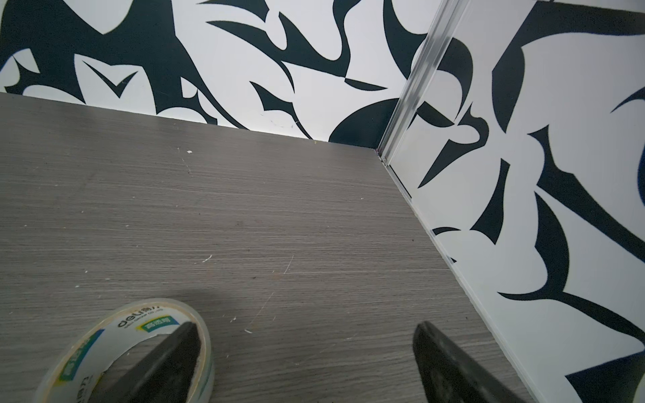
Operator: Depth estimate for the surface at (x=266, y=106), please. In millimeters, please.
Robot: 503
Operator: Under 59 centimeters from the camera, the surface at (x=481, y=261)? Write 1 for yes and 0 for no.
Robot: 1
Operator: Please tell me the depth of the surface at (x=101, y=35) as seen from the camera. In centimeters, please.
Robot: 38.9
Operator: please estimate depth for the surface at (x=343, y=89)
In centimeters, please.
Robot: 50.4
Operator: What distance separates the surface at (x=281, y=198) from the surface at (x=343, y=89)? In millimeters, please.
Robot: 300
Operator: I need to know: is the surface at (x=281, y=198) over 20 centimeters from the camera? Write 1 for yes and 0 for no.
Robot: 1
